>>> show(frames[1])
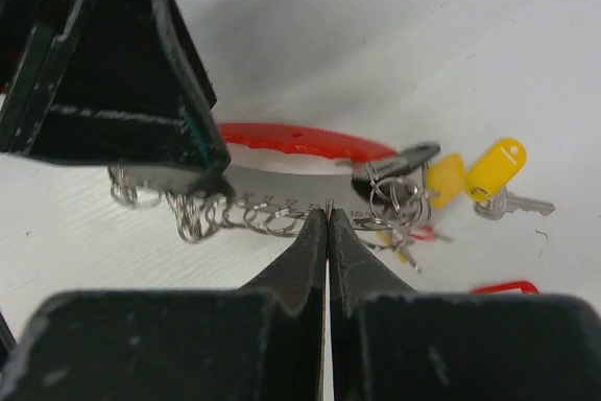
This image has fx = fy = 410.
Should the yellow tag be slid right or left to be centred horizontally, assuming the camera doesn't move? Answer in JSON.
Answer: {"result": "left"}
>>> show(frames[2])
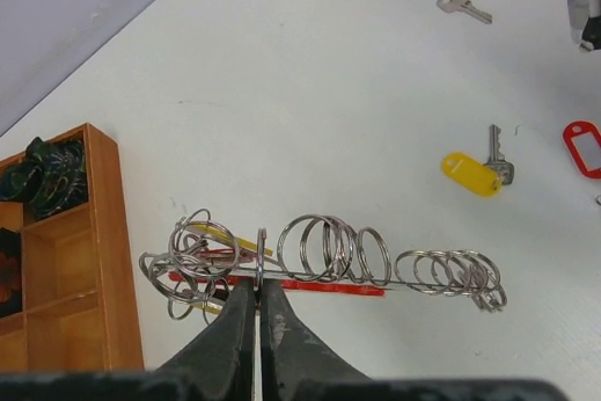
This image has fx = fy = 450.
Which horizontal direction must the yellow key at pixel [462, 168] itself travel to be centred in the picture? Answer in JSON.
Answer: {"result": "left"}
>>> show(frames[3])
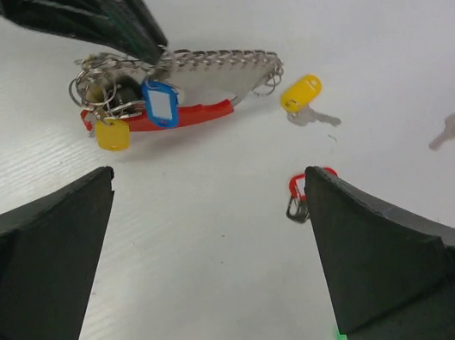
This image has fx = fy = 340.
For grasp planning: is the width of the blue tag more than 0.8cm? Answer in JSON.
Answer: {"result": true}
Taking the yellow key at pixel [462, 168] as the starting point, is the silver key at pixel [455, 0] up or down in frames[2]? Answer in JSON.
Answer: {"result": "up"}
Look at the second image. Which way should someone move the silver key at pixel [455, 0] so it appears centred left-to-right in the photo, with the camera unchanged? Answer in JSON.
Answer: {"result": "left"}
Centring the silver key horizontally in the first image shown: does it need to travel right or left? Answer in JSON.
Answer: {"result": "left"}
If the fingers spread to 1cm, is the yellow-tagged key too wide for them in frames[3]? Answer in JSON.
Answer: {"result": true}
